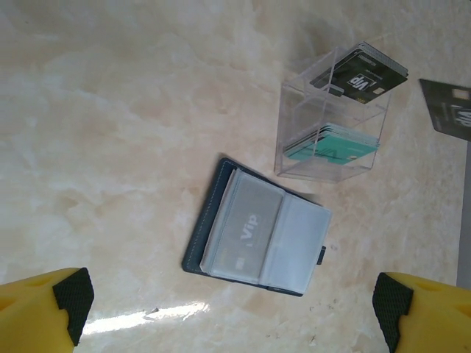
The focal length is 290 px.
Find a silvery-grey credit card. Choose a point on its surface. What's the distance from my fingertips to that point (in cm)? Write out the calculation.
Where the fingertips would meet: pixel (233, 284), depth ≈ 9.4 cm
Silvery-grey credit card: pixel (246, 228), depth ≈ 26.7 cm
Ahead = object depth − fingertip depth = 26.7 − 9.4 = 17.3 cm
Right of the fingertips ≈ 1.3 cm
Down from the fingertips ≈ 1.1 cm
Total distance = √(ahead² + right² + down²) = √(17.3² + 1.3² + 1.1²) = 17.4 cm
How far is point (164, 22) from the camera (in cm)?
22.8
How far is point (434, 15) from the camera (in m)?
0.497
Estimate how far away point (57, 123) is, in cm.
18.9
